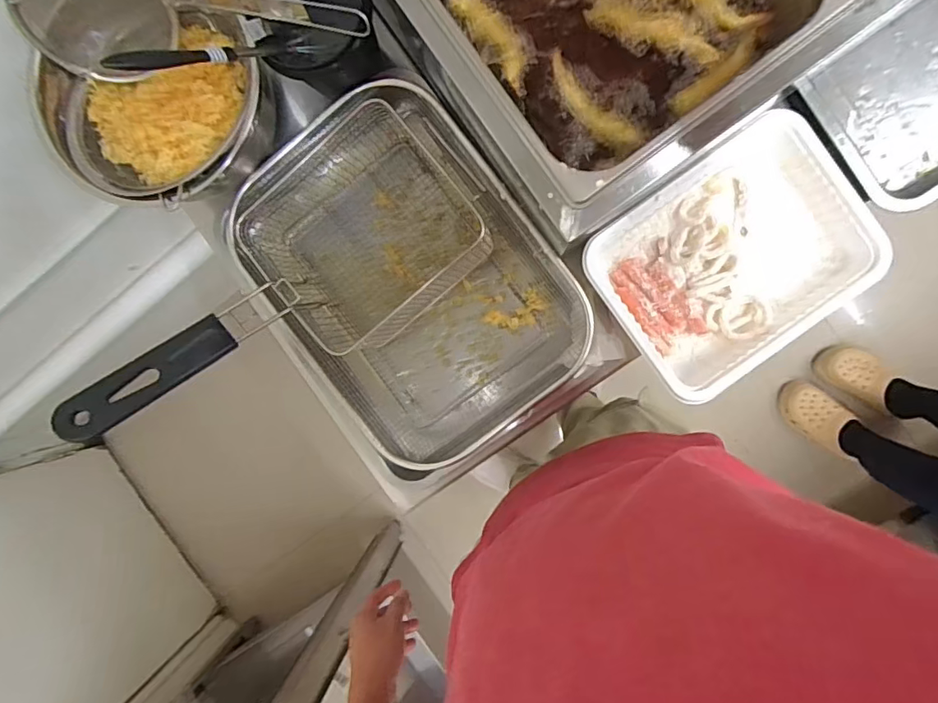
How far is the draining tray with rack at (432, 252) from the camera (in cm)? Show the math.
Opposite edges: (297, 135), (518, 419)
Real span ≈ 39.9 cm
Apparent span = √((518 − 297)² + (419 − 135)²) = 360 px
Focal length ≈ 520 px
Depth = focal length × real span ÷ apparent span = 520 × 39.9 ÷ 360 = 57.6 cm
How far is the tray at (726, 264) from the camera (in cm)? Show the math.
Opposite edges: (629, 337), (848, 179)
Real span ≈ 27.8 cm
Apparent span = √((848 − 629)² + (337 − 179)²) = 270 px
Depth = focal length × real span ÷ apparent span = 520 × 27.8 ÷ 270 = 53.5 cm
